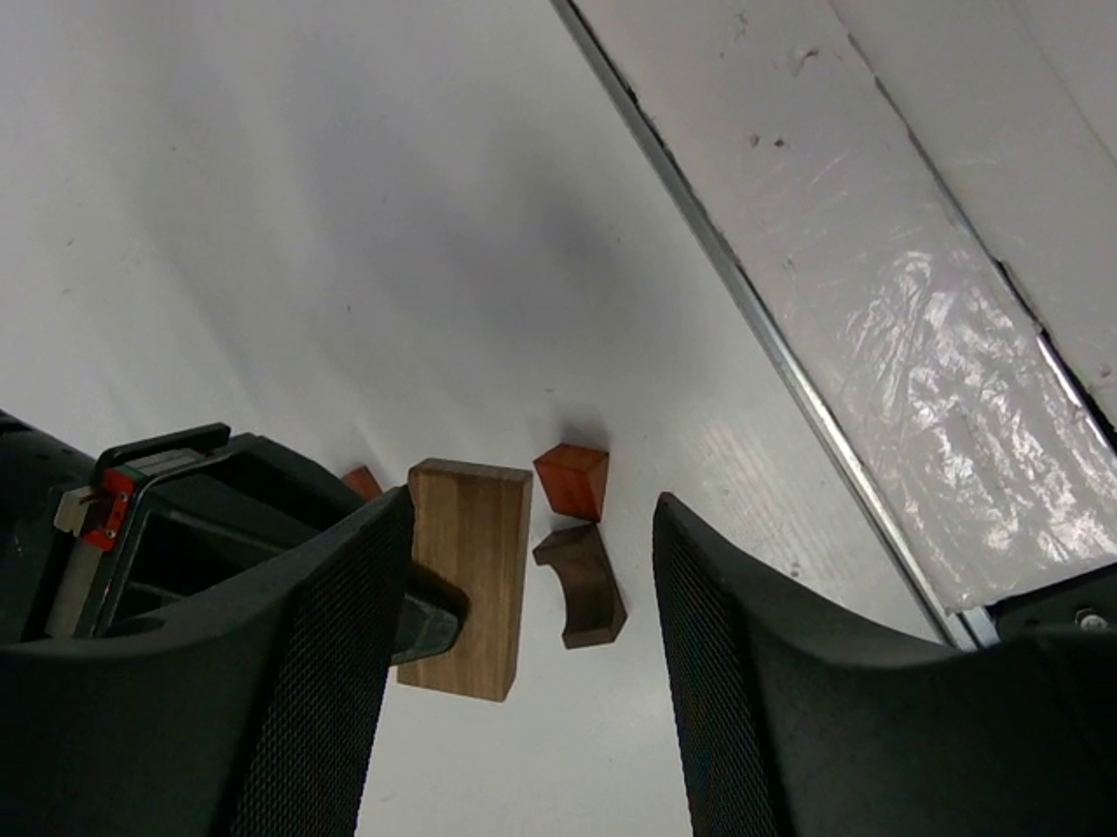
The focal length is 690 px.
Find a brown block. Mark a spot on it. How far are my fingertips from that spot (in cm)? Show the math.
Where the fingertips would meet: pixel (528, 504), depth ≈ 14.9 cm
Brown block: pixel (472, 506), depth ≈ 16.8 cm
Ahead = object depth - fingertip depth = 16.8 - 14.9 = 1.9 cm
Right of the fingertips ≈ -1.5 cm
Down from the fingertips ≈ 0.3 cm
Distance = √(ahead² + right² + down²) = √(1.9² + (-1.5)² + 0.3²) = 2.4 cm
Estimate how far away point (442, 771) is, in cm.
46.4
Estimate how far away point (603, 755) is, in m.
0.416
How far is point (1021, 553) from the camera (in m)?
0.307
